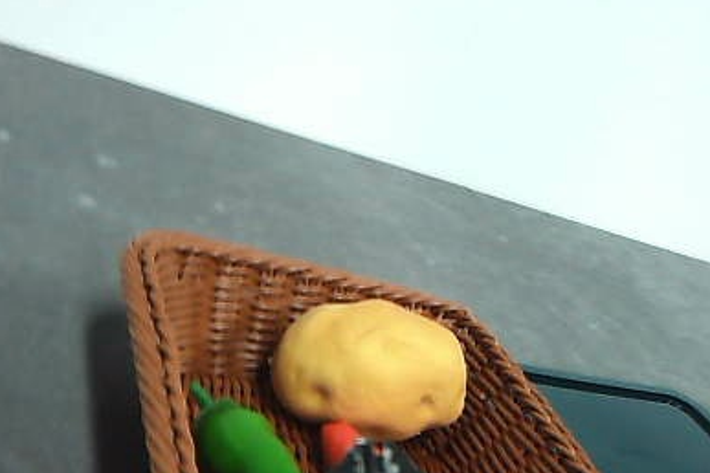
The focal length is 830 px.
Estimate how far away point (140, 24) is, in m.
0.730
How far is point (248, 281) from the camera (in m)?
0.396
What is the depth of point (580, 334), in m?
0.690
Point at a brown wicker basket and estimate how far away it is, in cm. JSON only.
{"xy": [211, 305], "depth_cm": 39.0}
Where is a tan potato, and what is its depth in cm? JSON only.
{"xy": [375, 365], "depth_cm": 35.7}
